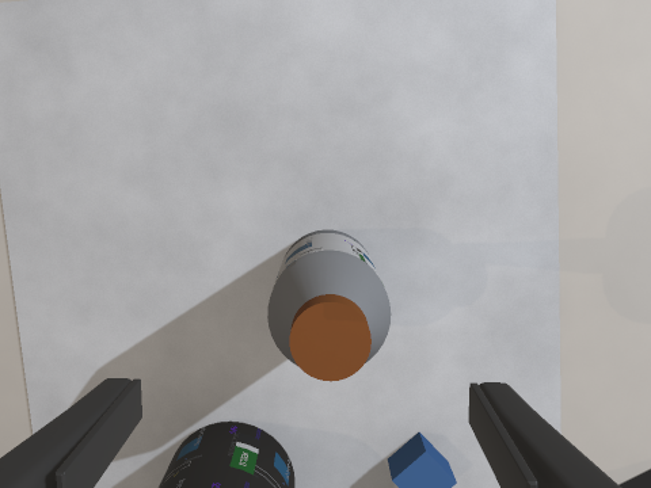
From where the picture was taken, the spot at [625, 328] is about 36.7 cm away.
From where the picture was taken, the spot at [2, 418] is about 37.2 cm away.
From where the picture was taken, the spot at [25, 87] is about 34.4 cm away.
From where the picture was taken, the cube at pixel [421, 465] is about 35.0 cm away.
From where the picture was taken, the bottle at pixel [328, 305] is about 23.3 cm away.
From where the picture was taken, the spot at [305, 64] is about 34.4 cm away.
